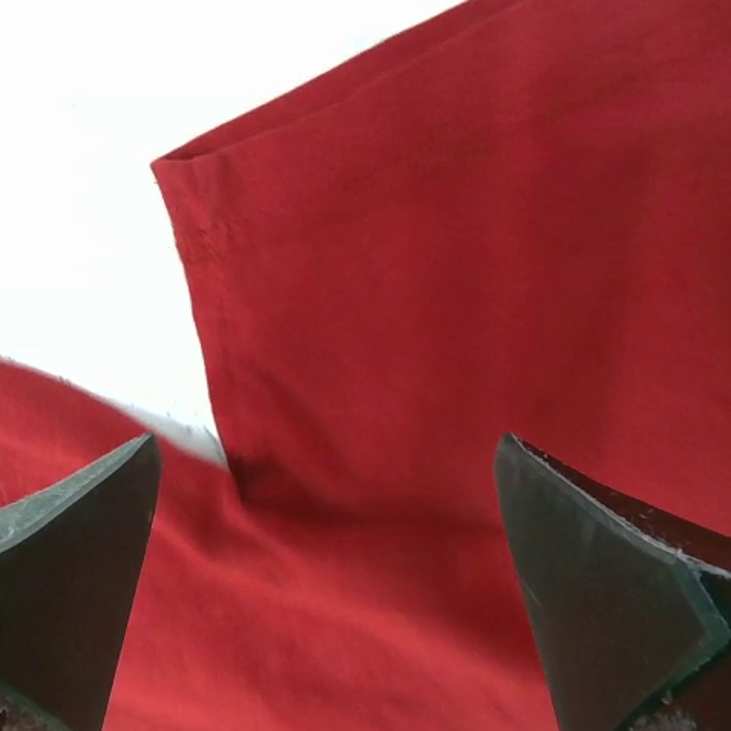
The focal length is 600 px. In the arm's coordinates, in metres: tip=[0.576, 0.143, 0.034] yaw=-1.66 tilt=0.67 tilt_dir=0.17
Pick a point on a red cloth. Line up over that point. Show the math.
Red cloth: at (538, 221)
Spot straight below the gripper: (337, 432)
Gap right in the picture ≈ 0.049 m
Gap up in the picture ≈ 0.056 m
Picture right, in the arm's axes = (cos(yaw), sin(yaw)) = (cos(-1.66), sin(-1.66)) = (-0.089, -0.996)
Picture up, in the arm's axes = (-sin(yaw), cos(yaw)) = (0.996, -0.089)
Move = gap right * picture right + gap up * picture up = 0.049 * (-0.089, -0.996) + 0.056 * (0.996, -0.089) = (0.051, -0.054) m
Goal = tip + move = (0.576, 0.143) + (0.051, -0.054) = (0.627, 0.089) m
Distance to move = sqrt(0.051^2 + (-0.054)^2) = 0.074 m
Lined up before the move (within 0.02 m)? 0.074 >= 0.02, so no
